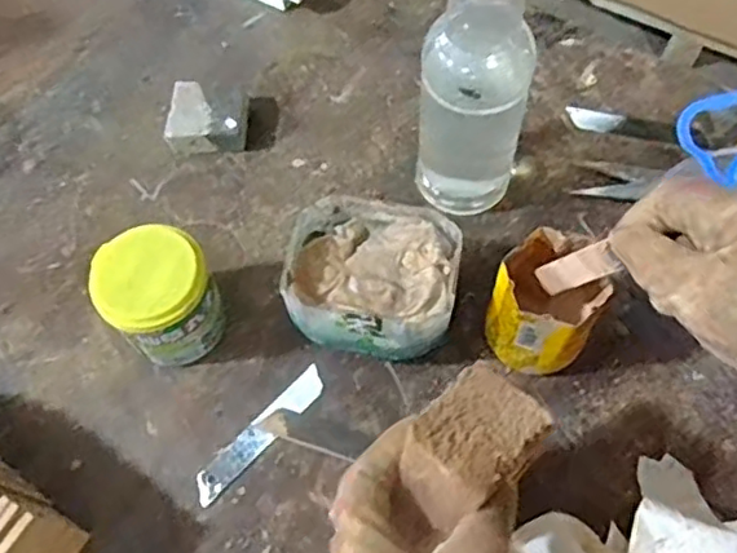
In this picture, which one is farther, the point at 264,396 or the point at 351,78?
the point at 351,78

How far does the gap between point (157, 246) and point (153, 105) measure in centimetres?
18.2

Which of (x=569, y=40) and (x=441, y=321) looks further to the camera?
(x=569, y=40)

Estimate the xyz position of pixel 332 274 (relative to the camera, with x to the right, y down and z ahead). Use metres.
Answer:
(-0.021, -0.001, 0.450)

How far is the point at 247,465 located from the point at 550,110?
0.334 metres

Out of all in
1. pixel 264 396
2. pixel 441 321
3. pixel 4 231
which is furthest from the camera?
pixel 4 231

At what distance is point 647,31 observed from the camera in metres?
1.532

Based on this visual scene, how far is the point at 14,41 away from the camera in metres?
0.599

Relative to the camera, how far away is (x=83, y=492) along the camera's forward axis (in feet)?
1.458

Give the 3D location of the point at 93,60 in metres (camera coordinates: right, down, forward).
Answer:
(-0.218, -0.172, 0.591)

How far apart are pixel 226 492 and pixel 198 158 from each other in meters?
0.243

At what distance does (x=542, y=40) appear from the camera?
58.7cm

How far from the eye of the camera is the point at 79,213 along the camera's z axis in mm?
529

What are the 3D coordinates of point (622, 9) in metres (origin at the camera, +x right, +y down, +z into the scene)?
(0.518, -0.544, 1.517)

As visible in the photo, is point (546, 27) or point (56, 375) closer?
point (56, 375)

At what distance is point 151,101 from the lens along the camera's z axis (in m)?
0.570

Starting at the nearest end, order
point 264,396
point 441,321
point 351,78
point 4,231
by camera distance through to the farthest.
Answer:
point 441,321 → point 264,396 → point 4,231 → point 351,78

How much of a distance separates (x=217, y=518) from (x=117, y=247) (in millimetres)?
169

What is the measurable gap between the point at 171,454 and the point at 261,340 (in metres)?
0.089

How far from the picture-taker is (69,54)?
59.5 cm

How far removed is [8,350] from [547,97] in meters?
0.420

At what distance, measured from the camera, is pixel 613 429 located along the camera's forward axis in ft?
1.475

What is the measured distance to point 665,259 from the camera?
33.0 cm
